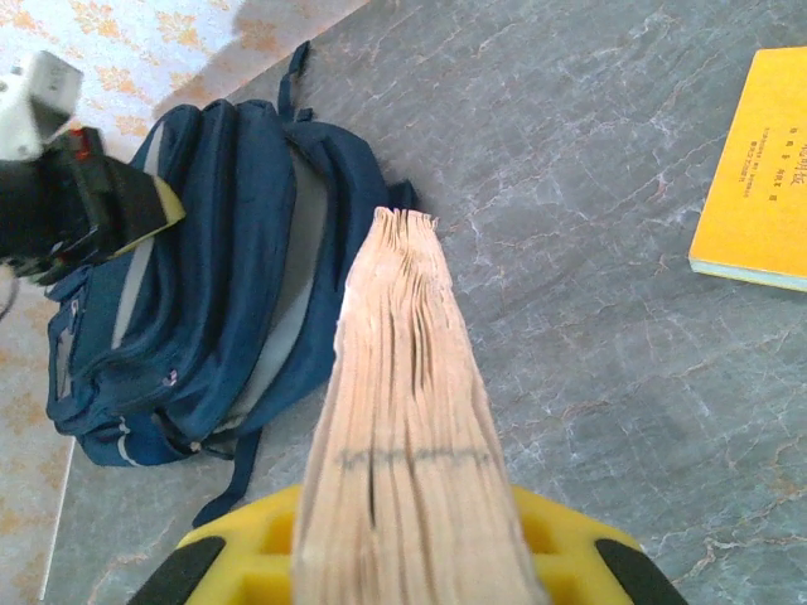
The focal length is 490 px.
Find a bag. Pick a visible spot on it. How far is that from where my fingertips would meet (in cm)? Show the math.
Where the fingertips would meet: pixel (410, 483), depth ≈ 9.3 cm
Bag: pixel (202, 277), depth ≈ 35.0 cm
Forward = object depth - fingertip depth = 35.0 - 9.3 = 25.7 cm
Right of the fingertips ≈ -14.7 cm
Down from the fingertips ≈ -5.0 cm
Total distance = √(forward² + right² + down²) = √(25.7² + (-14.7)² + (-5.0)²) = 30.0 cm
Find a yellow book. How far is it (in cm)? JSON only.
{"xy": [763, 177], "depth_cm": 27.5}
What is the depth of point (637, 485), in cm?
28.2
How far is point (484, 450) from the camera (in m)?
0.07
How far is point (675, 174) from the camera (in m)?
0.32
